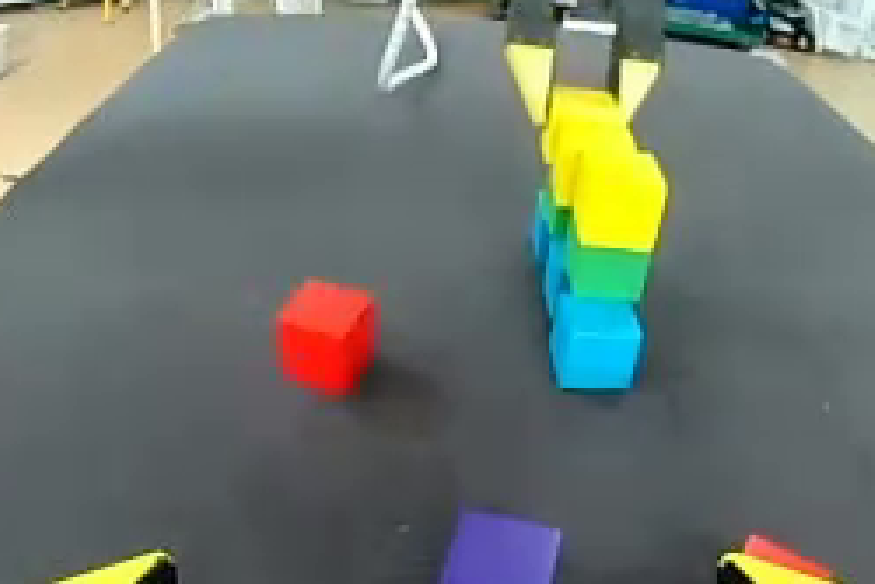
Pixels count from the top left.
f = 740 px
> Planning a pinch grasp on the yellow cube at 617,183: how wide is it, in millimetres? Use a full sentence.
To grasp the yellow cube at 617,183, the gripper must open about 35mm.
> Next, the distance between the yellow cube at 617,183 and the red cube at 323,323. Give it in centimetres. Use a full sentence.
A straight line from the yellow cube at 617,183 to the red cube at 323,323 would be 12.4cm long.
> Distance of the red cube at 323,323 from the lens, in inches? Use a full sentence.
Relative to the camera, the red cube at 323,323 sits at a depth of 11.0in.
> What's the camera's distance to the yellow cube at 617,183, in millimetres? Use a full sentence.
Seen from the camera, the yellow cube at 617,183 lies at a depth of 274mm.
